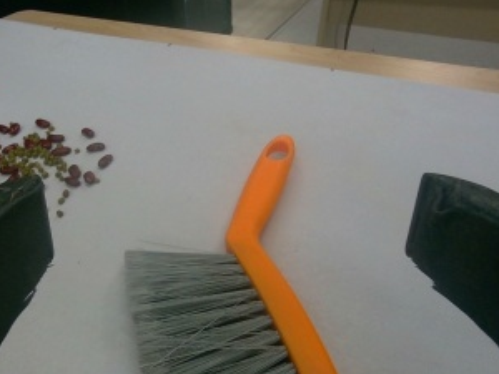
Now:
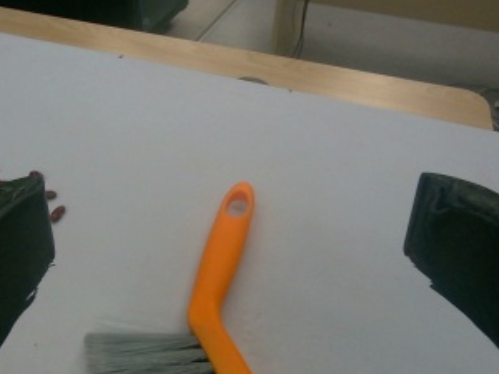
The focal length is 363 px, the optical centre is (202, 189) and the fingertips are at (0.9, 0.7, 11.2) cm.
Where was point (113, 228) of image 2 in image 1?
[157, 171]
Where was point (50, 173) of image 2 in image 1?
[100, 130]
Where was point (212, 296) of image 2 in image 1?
[251, 222]
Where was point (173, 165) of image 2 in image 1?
[216, 124]
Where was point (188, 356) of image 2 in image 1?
[225, 270]
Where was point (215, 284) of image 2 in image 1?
[254, 213]
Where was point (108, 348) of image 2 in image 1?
[147, 264]
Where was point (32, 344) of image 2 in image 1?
[76, 262]
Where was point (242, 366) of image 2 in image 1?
[280, 279]
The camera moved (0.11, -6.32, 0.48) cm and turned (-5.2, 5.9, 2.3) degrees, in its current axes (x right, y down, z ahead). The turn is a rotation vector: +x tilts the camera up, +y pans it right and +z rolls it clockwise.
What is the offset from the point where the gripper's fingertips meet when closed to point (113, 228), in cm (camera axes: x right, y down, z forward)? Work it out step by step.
Match in image 1: (157, 171)
Lens distortion: small
With the camera's turn undone = (157, 171) rotated by (5.2, -5.9, -2.3) degrees = (116, 140)
Disparity in y = 140 - 228 = -88 px
Pixels from centre = 140 - 189 = -49 px
Depth = (focal length * move down - pixels from centre * move ahead) / disparity = (363 * (-6.32) - (-49) * 0.48) / (-88) = (-2294.16 - (-23.52)) / (-88) = -2270.64 / (-88) = 25.8 cm
Right of the camera = (x - centre x) * depth / focal length = (113 - 202) * 25.8 / 363 = -6.3 cm
Down from the camera = (y - centre y) * depth / focal length = (228 - 189) * 25.8 / 363 = 2.8 cm
Offset = (right, down, depth) - fingertips = (-6.3, 2.8, 25.8) - (0.9, 0.7, 11.2) = (-7.2, 2.1, 14.6) cm
Between the fingers? no
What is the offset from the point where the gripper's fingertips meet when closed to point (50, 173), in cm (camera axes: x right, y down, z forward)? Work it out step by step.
Match in image 1: (100, 130)
Lens distortion: small
With the camera's turn undone = (100, 130) rotated by (5.2, -5.9, -2.3) degrees = (53, 98)
Disparity in y = 98 - 173 = -75 px
Pixels from centre = 98 - 189 = -91 px
Depth = (focal length * move down - pixels from centre * move ahead) / disparity = (363 * (-6.32) - (-91) * 0.48) / (-75) = (-2294.16 - (-43.68)) / (-75) = -2250.48 / (-75) = 30.0 cm
Right of the camera = (x - centre x) * depth / focal length = (50 - 202) * 30.0 / 363 = -12.6 cm
Down from the camera = (y - centre y) * depth / focal length = (173 - 189) * 30.0 / 363 = -1.3 cm
Offset = (right, down, depth) - fingertips = (-12.6, -1.3, 30.0) - (0.9, 0.7, 11.2) = (-13.5, -2.0, 18.8) cm
Between the fingers? no
